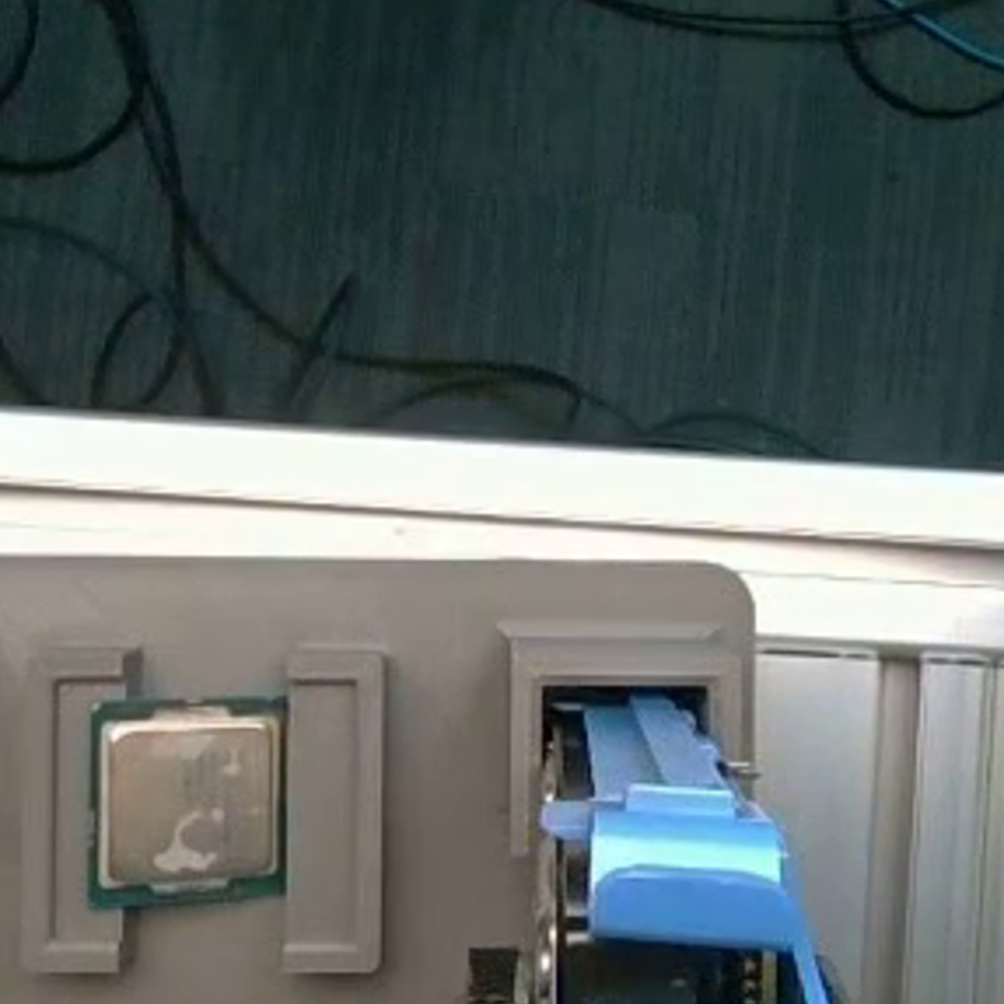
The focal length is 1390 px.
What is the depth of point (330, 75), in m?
1.121
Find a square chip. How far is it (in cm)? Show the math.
Pixel: (187, 774)
Opposite edges: (187, 704), (187, 897)
Apparent size = 897 − 704 = 193 px
True size ≈ 3.6 cm
Depth = focal length × true size ÷ apparent size = 1390 × 3.6 ÷ 193 = 25.9 cm
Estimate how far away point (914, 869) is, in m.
0.279
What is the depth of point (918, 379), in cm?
113.9
